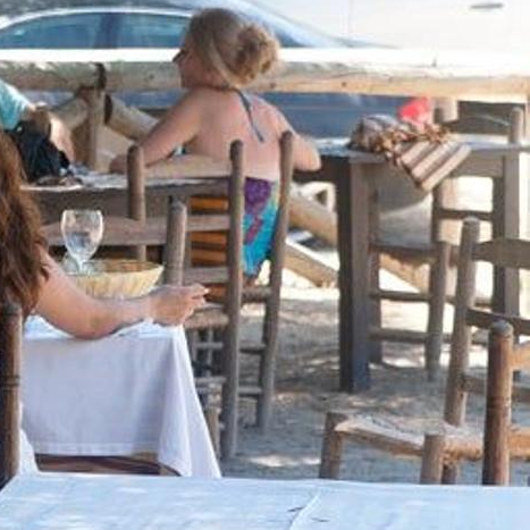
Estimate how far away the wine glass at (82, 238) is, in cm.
1030.1
